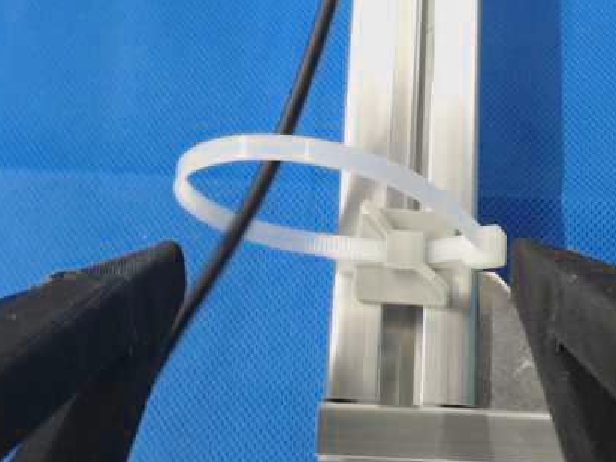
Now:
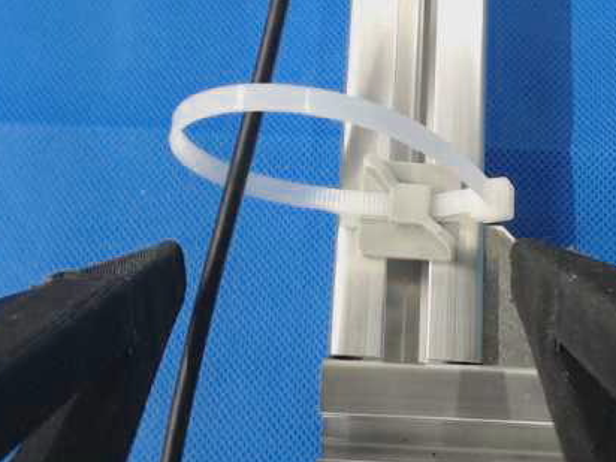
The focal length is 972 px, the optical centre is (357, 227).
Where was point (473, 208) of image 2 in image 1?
[466, 255]
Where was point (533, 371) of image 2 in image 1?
[525, 414]
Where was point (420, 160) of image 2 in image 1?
[415, 208]
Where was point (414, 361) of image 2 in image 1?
[409, 404]
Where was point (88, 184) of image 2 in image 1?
[90, 229]
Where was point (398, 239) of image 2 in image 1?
[393, 285]
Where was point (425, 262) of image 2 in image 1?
[419, 307]
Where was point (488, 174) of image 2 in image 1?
[481, 221]
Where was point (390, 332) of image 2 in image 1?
[386, 376]
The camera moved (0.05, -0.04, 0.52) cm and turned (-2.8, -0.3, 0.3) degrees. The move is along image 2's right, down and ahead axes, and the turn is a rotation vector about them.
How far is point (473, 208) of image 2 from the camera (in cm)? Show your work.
In image 1: (466, 255)
Lens distortion: small
Without the rotation = (466, 255) rotated by (2.8, 0.3, -0.3) degrees = (471, 207)
Disparity in x = 471 − 473 = -2 px, too small to triangulate
Depth ≈ 18.7 cm
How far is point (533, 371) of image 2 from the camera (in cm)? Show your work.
In image 1: (525, 414)
Lens distortion: small
Without the rotation = (525, 414) rotated by (2.8, 0.3, -0.3) degrees = (530, 364)
Disparity in y = 364 − 371 = -7 px, too small to triangulate
Depth ≈ 18.5 cm
